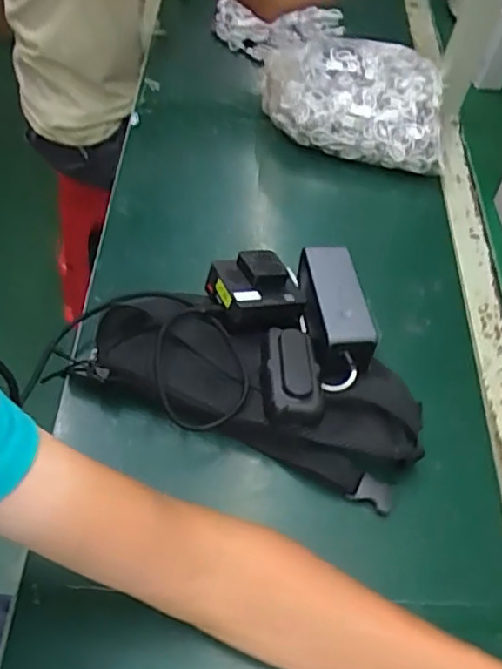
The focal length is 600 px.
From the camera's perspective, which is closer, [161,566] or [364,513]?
[161,566]

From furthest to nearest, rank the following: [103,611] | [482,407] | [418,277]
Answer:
[418,277], [482,407], [103,611]

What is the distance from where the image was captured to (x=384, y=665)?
1.259 feet

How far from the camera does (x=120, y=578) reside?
1.217ft

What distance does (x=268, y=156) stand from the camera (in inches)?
31.04

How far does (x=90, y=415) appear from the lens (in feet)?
1.756

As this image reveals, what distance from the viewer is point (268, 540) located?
1.342 feet

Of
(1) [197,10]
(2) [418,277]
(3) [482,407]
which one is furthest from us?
(1) [197,10]

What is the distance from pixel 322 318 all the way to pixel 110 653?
32.4cm

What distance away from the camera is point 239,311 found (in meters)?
0.556

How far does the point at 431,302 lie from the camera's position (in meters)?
0.646

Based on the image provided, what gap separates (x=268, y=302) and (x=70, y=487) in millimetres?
273

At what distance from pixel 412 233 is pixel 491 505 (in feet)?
1.125

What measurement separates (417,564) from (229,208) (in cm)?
42.7

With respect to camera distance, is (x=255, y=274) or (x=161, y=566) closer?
(x=161, y=566)

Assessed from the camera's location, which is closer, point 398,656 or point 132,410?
point 398,656

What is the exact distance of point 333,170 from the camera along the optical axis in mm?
773

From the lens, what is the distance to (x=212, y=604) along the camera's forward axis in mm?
394

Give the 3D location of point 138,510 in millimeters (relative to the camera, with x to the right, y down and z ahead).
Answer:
(-72, 113, 374)

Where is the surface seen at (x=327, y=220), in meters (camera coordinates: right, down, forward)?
(0.097, -0.141, 0.768)

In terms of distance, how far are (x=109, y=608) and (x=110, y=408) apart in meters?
0.176

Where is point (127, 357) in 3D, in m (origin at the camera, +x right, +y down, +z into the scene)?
(-0.106, 0.021, 0.519)

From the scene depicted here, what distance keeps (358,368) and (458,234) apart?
0.897 feet
